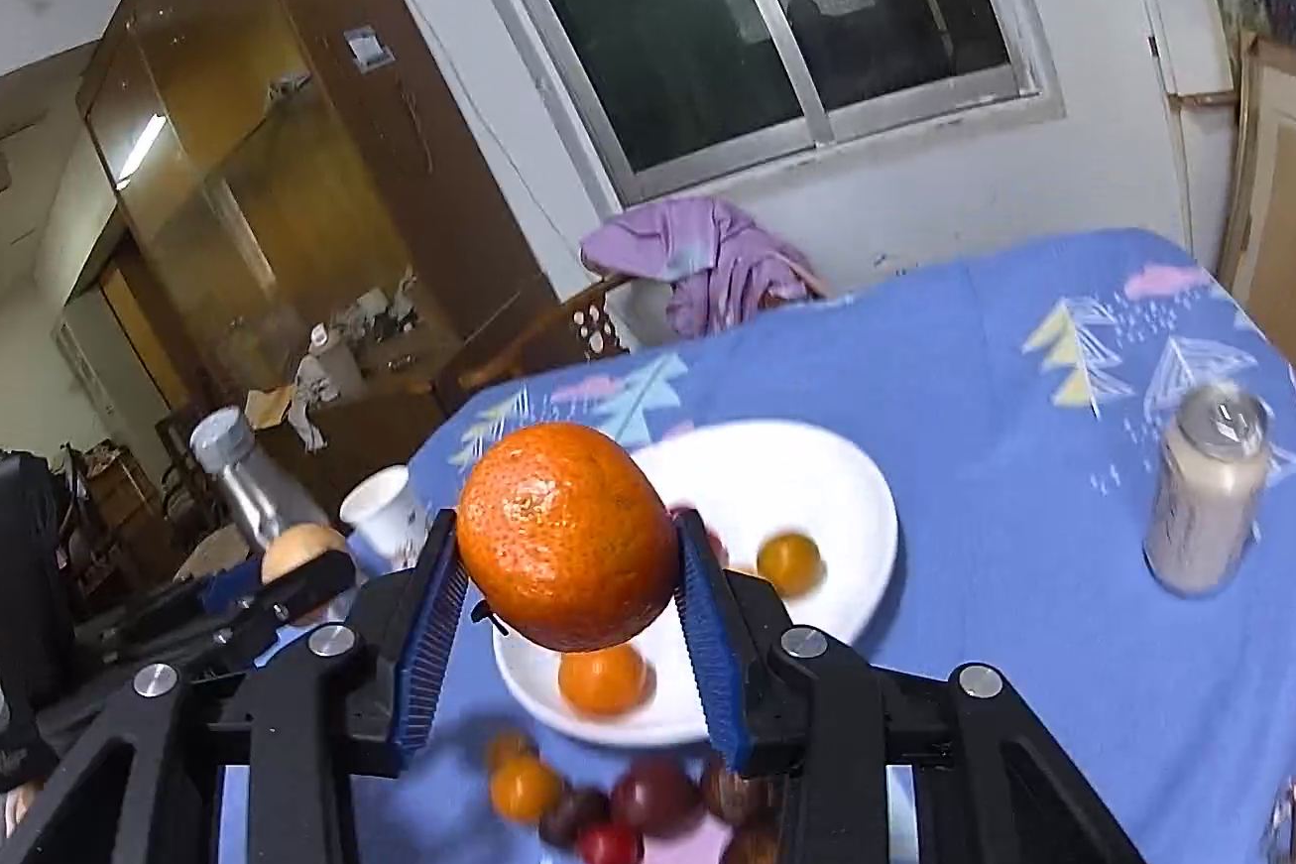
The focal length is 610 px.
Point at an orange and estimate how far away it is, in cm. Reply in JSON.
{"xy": [568, 535], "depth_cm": 10.2}
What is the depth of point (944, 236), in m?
1.17
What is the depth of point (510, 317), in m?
1.50
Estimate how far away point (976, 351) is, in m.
0.41
